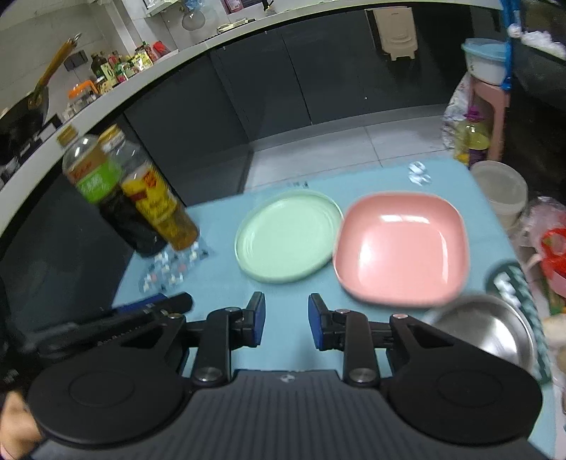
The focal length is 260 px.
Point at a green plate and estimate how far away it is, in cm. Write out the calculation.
Location: (286, 238)
Edges: (239, 264), (339, 209)
Size in the image = sqrt((339 - 239)^2 + (264 - 209)^2) = 114 px
Actual size: about 14.6 cm
Depth = focal length * actual size / size in the image = 260 * 14.6 / 114 = 33.3 cm
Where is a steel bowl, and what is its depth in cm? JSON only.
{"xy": [480, 320], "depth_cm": 18.6}
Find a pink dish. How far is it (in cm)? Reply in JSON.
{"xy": [402, 246], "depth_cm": 27.5}
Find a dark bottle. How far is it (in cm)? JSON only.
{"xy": [95, 176], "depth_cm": 29.3}
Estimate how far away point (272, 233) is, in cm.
35.5
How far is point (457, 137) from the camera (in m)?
0.821
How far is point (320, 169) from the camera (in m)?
1.291
